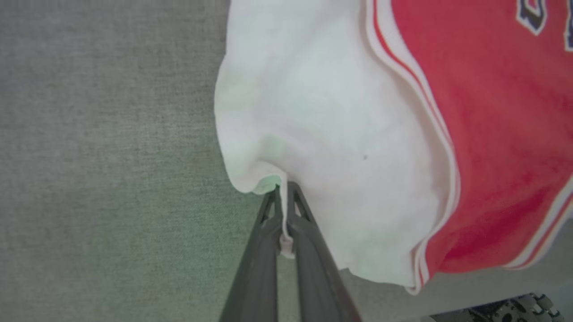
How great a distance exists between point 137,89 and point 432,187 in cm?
15.3

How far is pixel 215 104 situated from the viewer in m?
0.101

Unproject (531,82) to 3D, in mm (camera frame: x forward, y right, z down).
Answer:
(116, 137, -40)

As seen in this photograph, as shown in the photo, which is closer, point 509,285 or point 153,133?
point 153,133

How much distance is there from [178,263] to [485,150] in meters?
0.173

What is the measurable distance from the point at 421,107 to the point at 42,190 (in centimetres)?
19.0

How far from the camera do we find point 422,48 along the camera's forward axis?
110mm

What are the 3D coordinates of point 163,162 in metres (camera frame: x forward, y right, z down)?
(0.102, -0.057, 0.004)

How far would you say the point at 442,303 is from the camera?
0.429ft

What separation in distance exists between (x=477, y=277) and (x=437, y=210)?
0.207 ft

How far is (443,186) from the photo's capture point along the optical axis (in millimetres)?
115

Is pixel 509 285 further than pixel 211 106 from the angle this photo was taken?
Yes

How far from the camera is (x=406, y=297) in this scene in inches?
4.98

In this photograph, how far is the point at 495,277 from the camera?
0.134 m

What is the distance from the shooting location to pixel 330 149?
111 mm

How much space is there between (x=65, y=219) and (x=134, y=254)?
0.037 m

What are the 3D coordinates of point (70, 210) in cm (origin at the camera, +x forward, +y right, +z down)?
(10.0, -10.3, 2.7)

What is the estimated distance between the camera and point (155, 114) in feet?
0.326

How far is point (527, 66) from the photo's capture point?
0.380ft

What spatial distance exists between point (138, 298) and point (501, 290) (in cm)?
21.8

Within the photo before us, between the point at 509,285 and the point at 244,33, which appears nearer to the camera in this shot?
the point at 244,33
